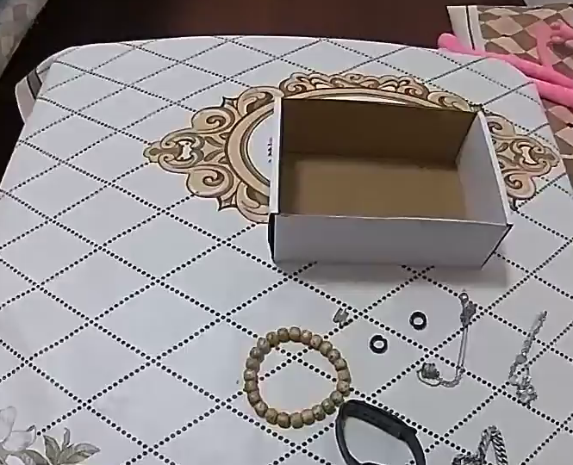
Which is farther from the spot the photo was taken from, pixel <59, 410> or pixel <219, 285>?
pixel <219, 285>
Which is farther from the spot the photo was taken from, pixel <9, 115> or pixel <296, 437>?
pixel <9, 115>
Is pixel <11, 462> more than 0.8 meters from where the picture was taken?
No
